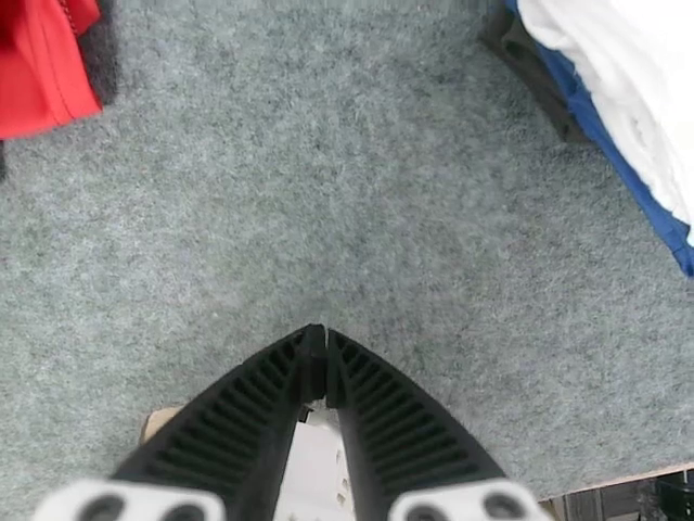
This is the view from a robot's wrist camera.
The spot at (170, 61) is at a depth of 19.3 cm.
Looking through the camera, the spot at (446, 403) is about 23.9 cm away.
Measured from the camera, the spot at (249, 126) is 20.0 cm away.
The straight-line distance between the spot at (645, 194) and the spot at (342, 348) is 12.3 cm.
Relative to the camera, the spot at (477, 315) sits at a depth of 22.7 cm.
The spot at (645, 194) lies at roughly 17.1 cm from the camera.
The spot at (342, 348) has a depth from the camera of 12.6 cm.
